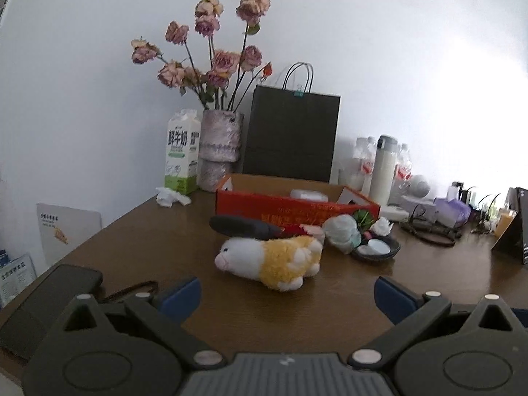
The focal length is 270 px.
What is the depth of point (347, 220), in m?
0.452
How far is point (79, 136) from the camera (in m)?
0.790
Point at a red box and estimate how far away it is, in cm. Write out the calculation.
Location: (255, 196)
Endpoints: (216, 194), (379, 212)
Span in pixels = √((379 − 216)² + (212 − 194)²) = 164 px
Real span ≈ 32.3 cm
Depth = focal length × real span ÷ span in pixels = 270 × 32.3 ÷ 164 = 53.2 cm
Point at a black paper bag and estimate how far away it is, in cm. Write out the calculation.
Location: (292, 126)
Endpoints: (248, 129), (334, 140)
Span in pixels = √((334 − 248)² + (140 − 129)²) = 87 px
Real span ≈ 24.6 cm
Depth = focal length × real span ÷ span in pixels = 270 × 24.6 ÷ 87 = 76.3 cm
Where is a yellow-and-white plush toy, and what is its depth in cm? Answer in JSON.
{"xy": [280, 264], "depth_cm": 30.1}
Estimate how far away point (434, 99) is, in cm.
83.2
